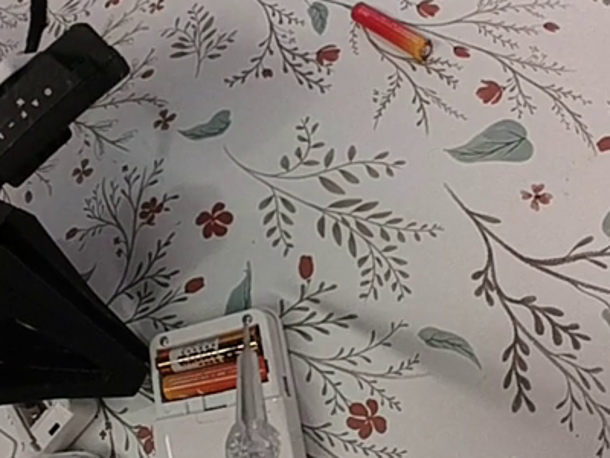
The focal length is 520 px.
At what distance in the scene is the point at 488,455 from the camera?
157 millimetres

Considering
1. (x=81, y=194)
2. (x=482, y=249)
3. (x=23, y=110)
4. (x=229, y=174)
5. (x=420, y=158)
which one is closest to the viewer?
(x=23, y=110)

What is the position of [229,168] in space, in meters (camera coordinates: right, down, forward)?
(-0.033, -0.027, 0.230)

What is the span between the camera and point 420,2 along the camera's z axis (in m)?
0.230

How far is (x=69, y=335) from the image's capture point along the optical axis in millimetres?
166

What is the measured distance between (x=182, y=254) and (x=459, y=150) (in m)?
0.124

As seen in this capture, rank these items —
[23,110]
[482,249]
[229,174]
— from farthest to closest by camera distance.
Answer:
1. [229,174]
2. [482,249]
3. [23,110]

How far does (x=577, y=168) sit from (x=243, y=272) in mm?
139

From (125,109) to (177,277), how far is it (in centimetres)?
10.7

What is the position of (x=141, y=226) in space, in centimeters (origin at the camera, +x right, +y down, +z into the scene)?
(-7.6, -0.1, 23.5)

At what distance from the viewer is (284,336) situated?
194mm

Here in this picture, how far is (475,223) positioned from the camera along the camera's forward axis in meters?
0.187

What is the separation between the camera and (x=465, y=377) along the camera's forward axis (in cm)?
16.9

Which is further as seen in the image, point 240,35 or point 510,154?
point 240,35

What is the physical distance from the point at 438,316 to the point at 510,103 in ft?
0.301

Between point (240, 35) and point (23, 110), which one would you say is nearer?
point (23, 110)

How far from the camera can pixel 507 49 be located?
0.680 feet

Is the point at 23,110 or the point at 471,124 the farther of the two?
the point at 471,124

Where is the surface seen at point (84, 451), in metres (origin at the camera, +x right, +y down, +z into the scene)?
(-0.096, 0.099, 0.203)

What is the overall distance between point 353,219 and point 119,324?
10.1cm

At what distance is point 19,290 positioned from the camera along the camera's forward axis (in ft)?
0.494

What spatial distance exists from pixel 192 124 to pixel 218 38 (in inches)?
2.12

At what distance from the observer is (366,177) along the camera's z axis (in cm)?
20.7
